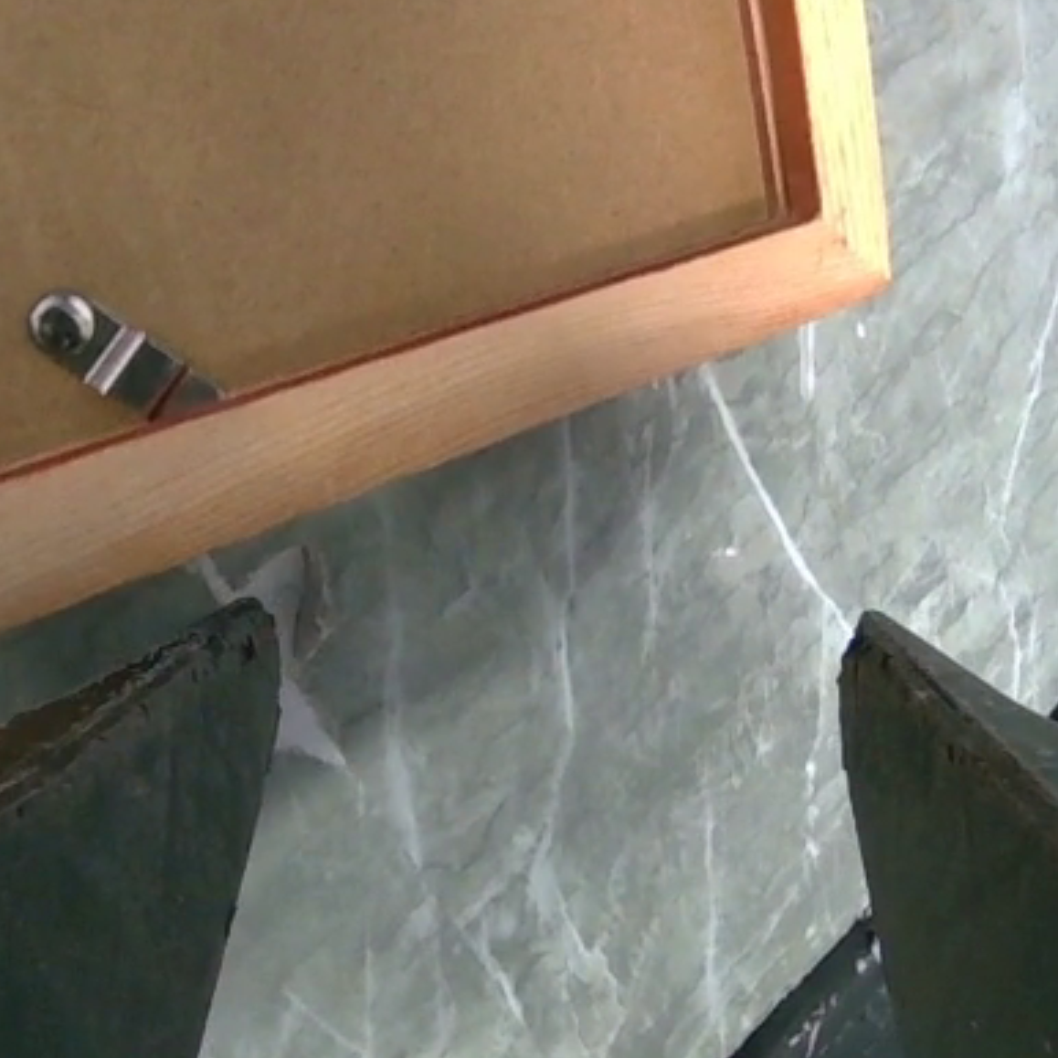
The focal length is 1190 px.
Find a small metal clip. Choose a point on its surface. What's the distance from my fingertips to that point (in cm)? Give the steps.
Where the fingertips would meet: at (556, 629), depth ≈ 14.9 cm
Small metal clip: at (80, 333), depth ≈ 12.3 cm
Forward = object depth − fingertip depth = 12.3 − 14.9 = -2.6 cm
Right of the fingertips ≈ -4.9 cm
Down from the fingertips ≈ -3.4 cm
Straight-line distance = √(forward² + right² + down²) = √((-2.6)² + (-4.9)² + (-3.4)²) = 6.5 cm
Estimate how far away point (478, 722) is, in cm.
17.4
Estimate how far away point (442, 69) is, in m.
0.140
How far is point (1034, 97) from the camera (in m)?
0.220
